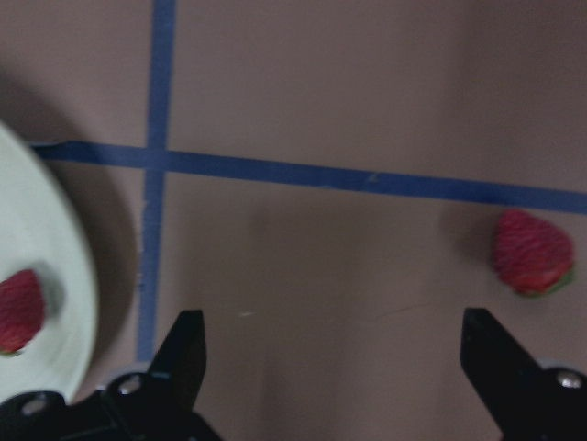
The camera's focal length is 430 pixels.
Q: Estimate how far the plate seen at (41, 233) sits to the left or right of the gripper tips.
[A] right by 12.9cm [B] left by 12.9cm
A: [B]
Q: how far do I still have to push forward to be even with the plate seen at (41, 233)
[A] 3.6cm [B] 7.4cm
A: [A]
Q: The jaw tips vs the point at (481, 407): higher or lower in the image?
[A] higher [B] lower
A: [A]
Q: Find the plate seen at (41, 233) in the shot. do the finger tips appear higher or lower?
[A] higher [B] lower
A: [B]
